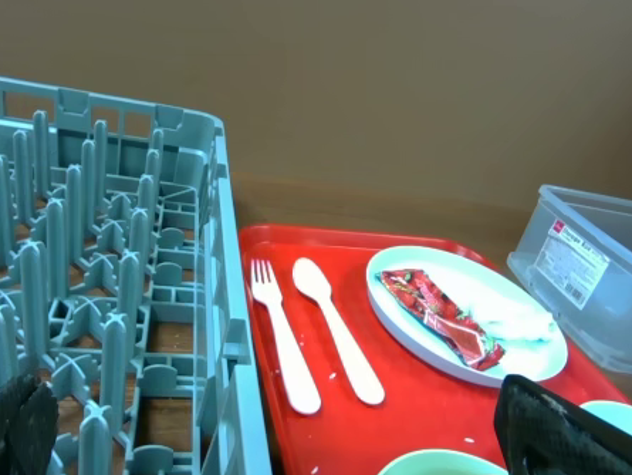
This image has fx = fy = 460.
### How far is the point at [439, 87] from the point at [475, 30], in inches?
~3.0in

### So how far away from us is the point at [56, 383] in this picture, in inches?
~9.5in

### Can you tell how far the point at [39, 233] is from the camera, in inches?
~13.7in

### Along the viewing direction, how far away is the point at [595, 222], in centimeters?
~56.7cm

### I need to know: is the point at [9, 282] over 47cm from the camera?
no

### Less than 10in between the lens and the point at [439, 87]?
no

